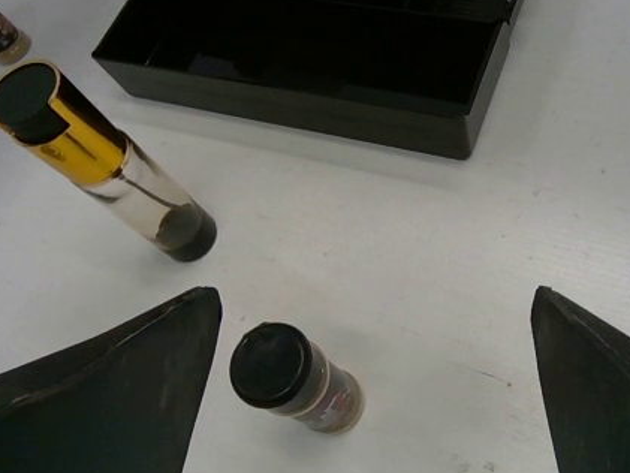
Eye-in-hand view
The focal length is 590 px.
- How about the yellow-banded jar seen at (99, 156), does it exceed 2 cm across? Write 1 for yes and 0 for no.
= 1
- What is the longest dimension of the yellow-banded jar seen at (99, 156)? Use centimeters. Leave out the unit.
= 17.0
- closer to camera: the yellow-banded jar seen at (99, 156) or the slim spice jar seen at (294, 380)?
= slim spice jar
